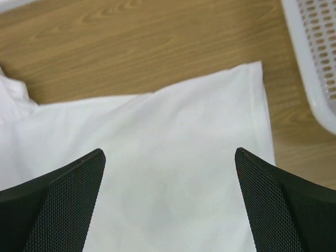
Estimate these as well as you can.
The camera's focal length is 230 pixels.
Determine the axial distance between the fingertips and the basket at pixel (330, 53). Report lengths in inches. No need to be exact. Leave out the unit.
7
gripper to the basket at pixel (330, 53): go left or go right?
right
